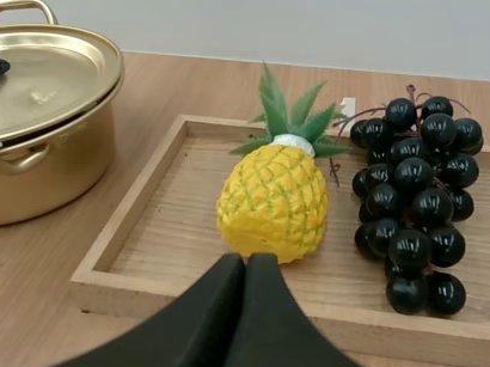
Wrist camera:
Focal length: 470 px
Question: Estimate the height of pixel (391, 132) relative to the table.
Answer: It's 0.047m up.

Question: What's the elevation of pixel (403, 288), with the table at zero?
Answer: Its height is 0.036m.

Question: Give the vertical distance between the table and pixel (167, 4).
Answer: Its height is 0.055m.

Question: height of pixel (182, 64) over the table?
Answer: It's 0.000m up.

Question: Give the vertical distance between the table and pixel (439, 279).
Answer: Its height is 0.029m.

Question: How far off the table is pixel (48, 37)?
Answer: It's 0.073m up.

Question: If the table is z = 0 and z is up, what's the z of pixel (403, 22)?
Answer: It's 0.053m up.

